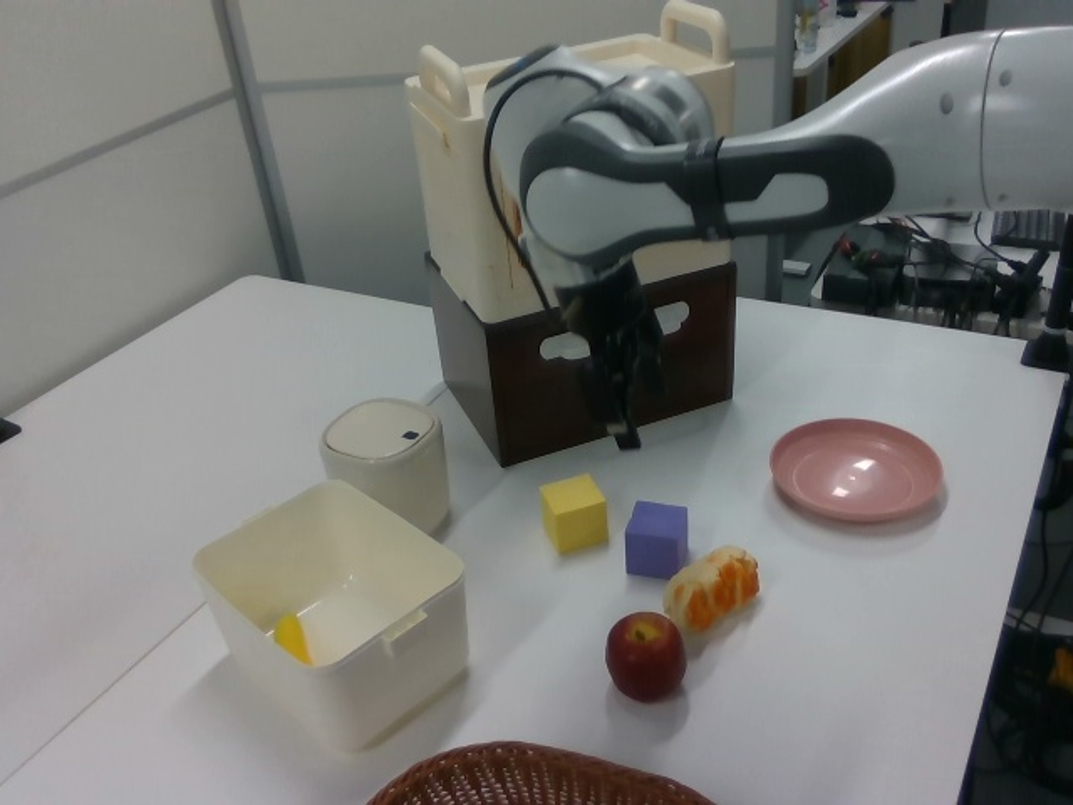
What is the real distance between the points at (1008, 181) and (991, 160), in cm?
1.8
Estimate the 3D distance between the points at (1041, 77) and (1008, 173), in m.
0.055
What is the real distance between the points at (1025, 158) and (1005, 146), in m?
0.013
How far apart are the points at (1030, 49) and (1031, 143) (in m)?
0.056
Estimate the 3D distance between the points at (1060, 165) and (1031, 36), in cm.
8.1
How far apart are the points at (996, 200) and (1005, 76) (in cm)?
7.4
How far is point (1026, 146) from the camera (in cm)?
59.4
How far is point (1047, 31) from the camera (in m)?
0.607
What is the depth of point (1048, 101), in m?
0.582
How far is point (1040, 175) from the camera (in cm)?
60.1
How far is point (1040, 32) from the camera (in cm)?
60.7
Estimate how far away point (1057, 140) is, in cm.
58.5
